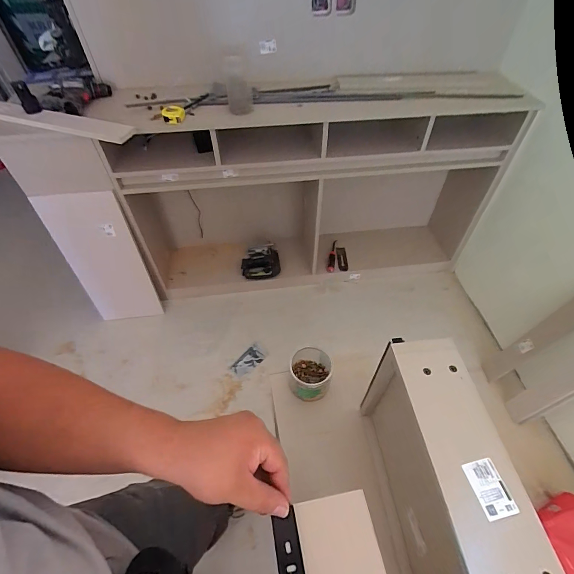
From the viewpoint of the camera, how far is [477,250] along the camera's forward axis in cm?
186.8

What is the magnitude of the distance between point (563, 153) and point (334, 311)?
1.246 metres

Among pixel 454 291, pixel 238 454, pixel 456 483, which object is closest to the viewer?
pixel 238 454

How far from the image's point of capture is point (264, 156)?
1.232 metres

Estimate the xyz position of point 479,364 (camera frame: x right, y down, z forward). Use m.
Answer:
(0.915, 0.369, 1.587)

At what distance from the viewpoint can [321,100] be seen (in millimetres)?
1209

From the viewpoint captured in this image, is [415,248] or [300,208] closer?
[300,208]

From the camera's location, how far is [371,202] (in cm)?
194.1

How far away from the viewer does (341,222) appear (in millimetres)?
2034

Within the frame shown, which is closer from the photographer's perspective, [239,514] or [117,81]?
[239,514]

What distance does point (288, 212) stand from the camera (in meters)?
1.649

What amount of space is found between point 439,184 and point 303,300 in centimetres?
105.8

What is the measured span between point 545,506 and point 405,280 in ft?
3.655

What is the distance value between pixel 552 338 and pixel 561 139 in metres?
0.870

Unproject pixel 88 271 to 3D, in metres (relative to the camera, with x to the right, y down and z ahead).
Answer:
(-0.918, -0.070, 1.548)

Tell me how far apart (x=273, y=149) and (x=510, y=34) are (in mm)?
1151

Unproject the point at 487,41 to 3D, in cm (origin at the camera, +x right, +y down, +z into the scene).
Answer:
(83.0, -101.8, 138.5)

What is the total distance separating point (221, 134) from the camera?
1150 mm

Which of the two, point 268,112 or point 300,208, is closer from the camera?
point 268,112

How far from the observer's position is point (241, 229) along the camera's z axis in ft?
5.870

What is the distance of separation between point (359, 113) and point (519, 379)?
1266 millimetres

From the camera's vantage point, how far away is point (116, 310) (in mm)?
1692

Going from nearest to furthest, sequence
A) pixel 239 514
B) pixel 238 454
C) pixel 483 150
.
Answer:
1. pixel 238 454
2. pixel 239 514
3. pixel 483 150
